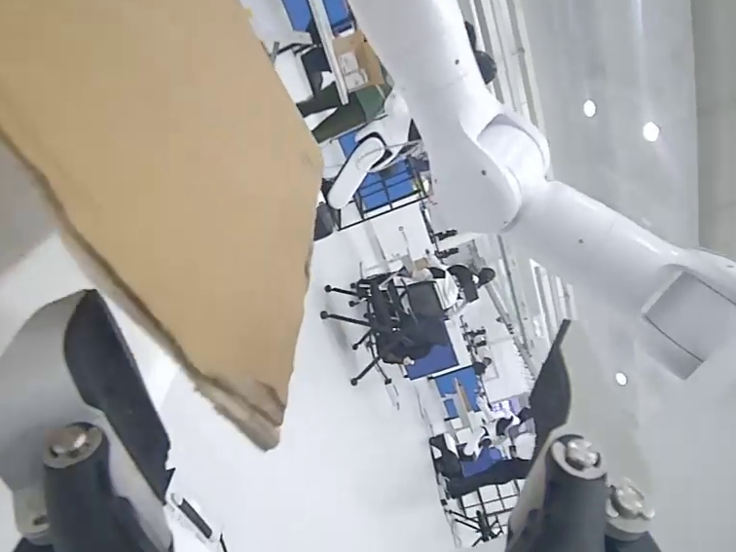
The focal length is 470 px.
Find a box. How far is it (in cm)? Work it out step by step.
Position in the image: (357, 59)
Opposite edges: (349, 33), (366, 86)
Span in the image = √((366 - 349)² + (86 - 33)²) = 56 px
Real span ≈ 29.0 cm
Distance = focal length × real span / span in the image = 470 × 29.0 / 56 = 243.4 cm
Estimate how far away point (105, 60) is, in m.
0.11
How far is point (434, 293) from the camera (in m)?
4.04
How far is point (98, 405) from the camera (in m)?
0.09
